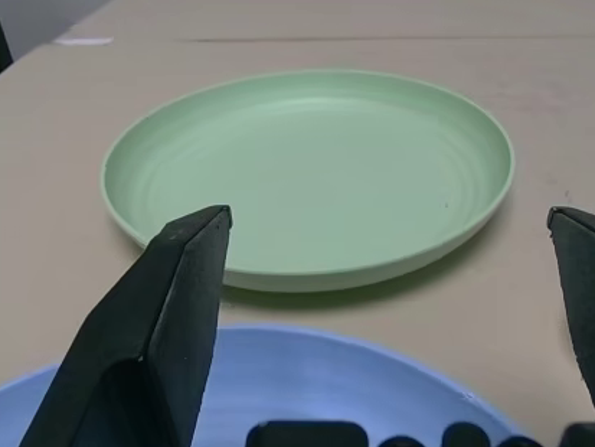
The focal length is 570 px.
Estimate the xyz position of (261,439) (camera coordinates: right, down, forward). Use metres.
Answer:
(-0.004, 0.024, 0.064)

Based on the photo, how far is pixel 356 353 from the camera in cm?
16.9

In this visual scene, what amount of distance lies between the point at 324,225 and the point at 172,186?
81 millimetres

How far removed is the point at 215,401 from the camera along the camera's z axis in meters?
0.175

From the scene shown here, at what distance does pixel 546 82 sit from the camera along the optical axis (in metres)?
0.382

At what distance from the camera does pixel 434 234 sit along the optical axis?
23.6 cm

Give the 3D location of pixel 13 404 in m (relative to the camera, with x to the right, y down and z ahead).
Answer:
(-0.078, 0.050, 0.167)

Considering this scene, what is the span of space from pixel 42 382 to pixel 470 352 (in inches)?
5.25

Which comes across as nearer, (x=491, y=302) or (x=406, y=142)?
(x=491, y=302)

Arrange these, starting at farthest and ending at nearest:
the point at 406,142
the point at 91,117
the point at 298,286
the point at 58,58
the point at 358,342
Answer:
the point at 58,58 → the point at 91,117 → the point at 406,142 → the point at 298,286 → the point at 358,342

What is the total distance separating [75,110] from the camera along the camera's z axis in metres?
0.396

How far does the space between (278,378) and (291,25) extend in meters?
0.440

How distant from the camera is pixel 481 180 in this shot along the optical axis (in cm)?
26.0

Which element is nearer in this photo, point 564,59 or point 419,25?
point 564,59

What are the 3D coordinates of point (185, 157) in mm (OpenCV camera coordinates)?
(-58, -35, 305)

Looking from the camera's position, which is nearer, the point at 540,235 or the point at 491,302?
the point at 491,302

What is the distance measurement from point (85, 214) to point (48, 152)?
0.084 meters

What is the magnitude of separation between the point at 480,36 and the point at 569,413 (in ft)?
1.277

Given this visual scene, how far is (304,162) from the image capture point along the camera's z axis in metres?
0.299

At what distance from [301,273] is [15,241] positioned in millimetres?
148

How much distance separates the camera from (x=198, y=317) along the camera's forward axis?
10.4 cm

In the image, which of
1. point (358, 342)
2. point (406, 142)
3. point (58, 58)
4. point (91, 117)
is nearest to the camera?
point (358, 342)

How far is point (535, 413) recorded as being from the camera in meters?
0.171
